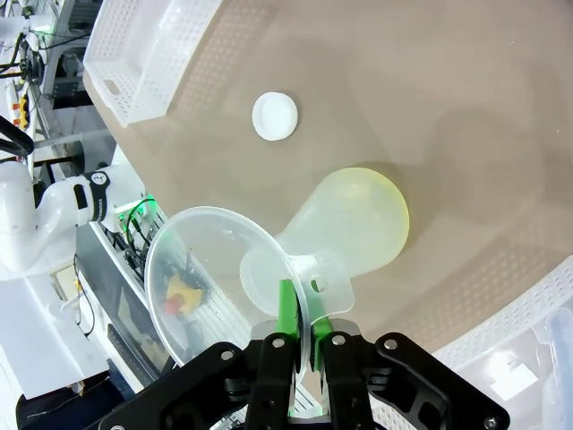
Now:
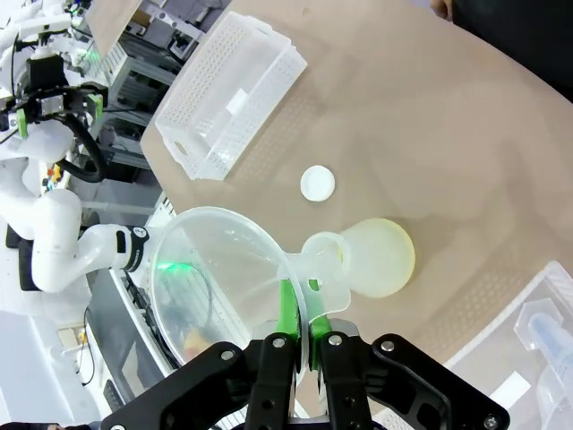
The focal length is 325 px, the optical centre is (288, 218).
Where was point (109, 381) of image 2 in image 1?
[110, 325]
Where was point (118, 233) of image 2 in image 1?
[76, 187]
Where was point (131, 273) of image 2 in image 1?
[101, 222]
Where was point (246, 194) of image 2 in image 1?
[193, 132]
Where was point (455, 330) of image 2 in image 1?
[457, 312]
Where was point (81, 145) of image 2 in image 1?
[42, 84]
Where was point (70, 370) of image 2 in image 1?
[71, 324]
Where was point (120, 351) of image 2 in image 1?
[112, 296]
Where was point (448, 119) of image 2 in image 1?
[457, 25]
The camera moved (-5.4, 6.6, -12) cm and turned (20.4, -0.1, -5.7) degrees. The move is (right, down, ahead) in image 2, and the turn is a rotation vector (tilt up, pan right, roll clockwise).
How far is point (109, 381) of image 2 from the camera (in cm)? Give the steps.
Match in image 1: (110, 325)
Lens distortion: too large to triangulate
Estimated depth ~ 98.2 cm
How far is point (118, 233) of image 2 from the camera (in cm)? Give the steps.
Match in image 1: (76, 187)
Lens distortion: too large to triangulate
Estimated depth ~ 73.5 cm
